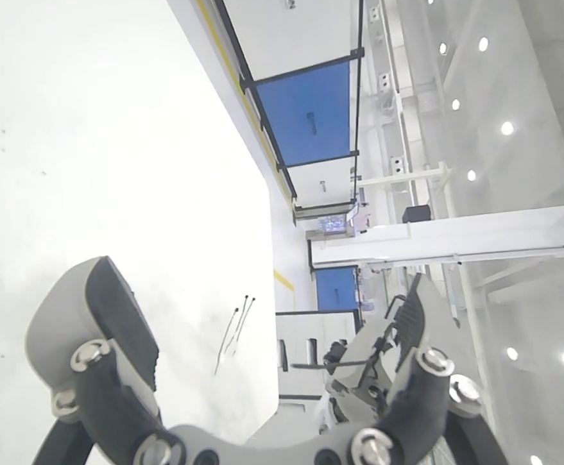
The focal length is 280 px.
Operator: which is deeper pixel [260, 423] or pixel [514, 133]
A) pixel [514, 133] B) pixel [260, 423]
Robot: A)
Operator: which is deeper pixel [385, 229] or pixel [455, 28]
A) pixel [385, 229] B) pixel [455, 28]
Robot: B)
Operator: which is deeper pixel [181, 11] or pixel [413, 242]
A) pixel [413, 242] B) pixel [181, 11]
Robot: A)
Operator: In this image, is pixel [498, 238] over 1 m away from the camera?
A) Yes B) No
Robot: A)
